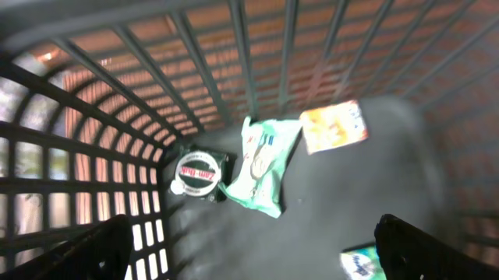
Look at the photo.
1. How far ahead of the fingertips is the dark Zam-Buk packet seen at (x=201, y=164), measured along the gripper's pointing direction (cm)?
about 20.7 centimeters
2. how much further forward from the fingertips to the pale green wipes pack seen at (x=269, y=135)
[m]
about 0.224 meters
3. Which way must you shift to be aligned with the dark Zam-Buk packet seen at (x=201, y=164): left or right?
left
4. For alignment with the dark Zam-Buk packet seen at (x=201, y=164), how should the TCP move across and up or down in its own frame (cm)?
left: 6.3 centimeters, down: 9.8 centimeters
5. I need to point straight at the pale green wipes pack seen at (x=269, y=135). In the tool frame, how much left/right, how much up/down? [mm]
right: 23 millimeters, down: 65 millimeters
